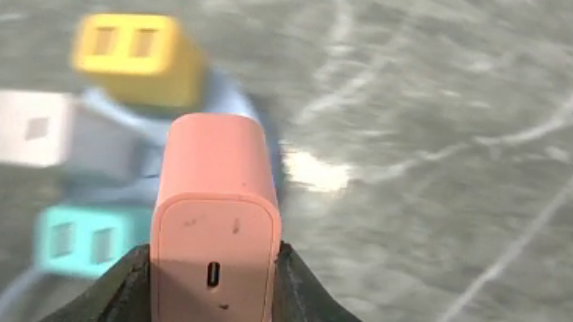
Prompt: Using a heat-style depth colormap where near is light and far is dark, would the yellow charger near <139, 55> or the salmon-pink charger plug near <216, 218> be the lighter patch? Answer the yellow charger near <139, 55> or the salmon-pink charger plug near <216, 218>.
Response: the salmon-pink charger plug

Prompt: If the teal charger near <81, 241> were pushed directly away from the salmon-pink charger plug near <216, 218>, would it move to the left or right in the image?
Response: left

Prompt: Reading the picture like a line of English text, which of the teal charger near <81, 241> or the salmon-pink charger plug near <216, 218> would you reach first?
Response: the teal charger

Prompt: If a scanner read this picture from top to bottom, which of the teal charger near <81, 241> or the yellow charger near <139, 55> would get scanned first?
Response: the yellow charger

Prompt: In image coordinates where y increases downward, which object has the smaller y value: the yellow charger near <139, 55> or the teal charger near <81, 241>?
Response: the yellow charger

